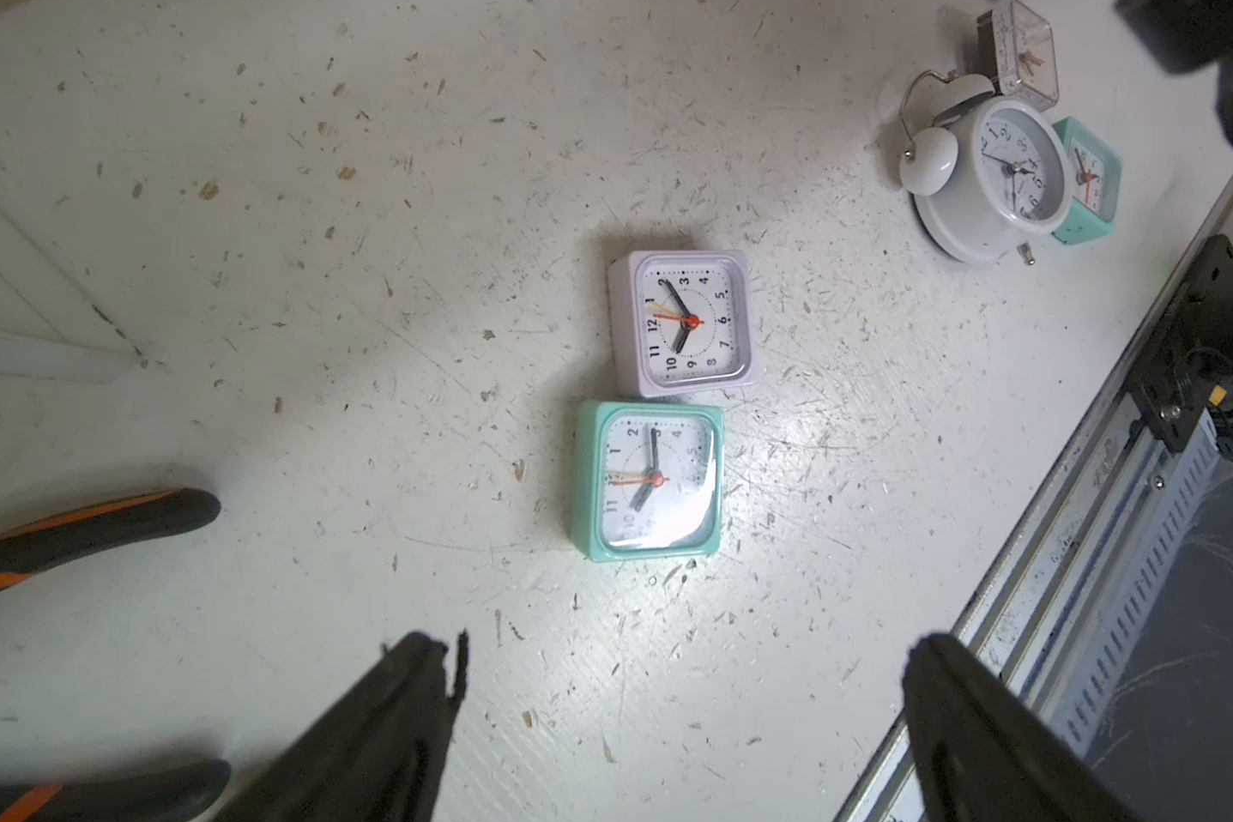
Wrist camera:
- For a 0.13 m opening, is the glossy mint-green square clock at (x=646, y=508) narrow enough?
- Yes
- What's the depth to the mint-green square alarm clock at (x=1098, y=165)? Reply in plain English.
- It's 0.396 m away.
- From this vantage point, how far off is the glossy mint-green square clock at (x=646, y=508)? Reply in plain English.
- 0.233 m from the camera.
